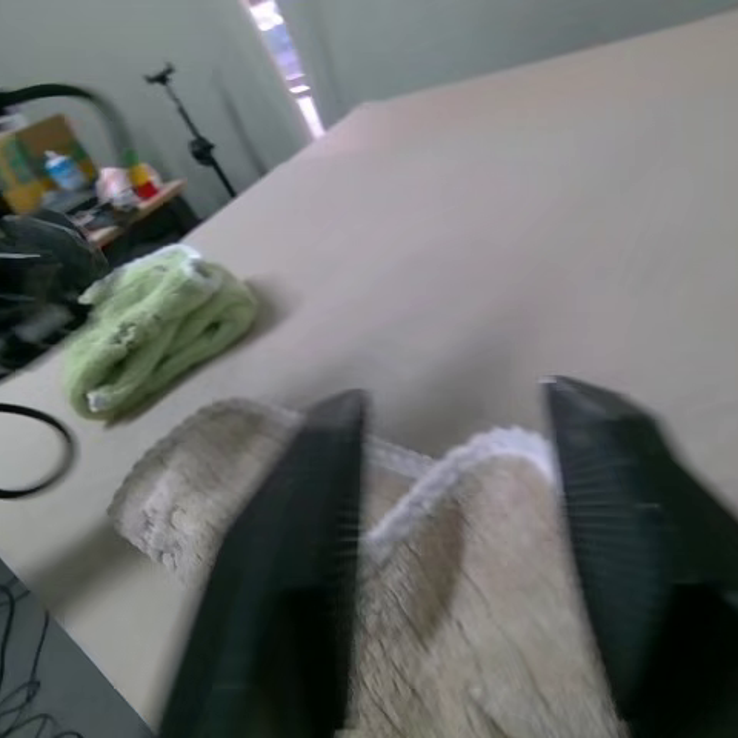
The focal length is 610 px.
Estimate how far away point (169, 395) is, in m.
0.47
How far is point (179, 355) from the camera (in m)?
0.46
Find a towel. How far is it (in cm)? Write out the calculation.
Pixel: (171, 308)
Edge pixels: (64, 384), (225, 270)
Size in pixels = √((225 − 64)² + (384 − 270)²) = 197 px
True size ≈ 14.7 cm
Distance = focal length × true size ÷ size in pixels = 610 × 14.7 ÷ 197 = 45.5 cm
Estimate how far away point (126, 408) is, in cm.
46.5
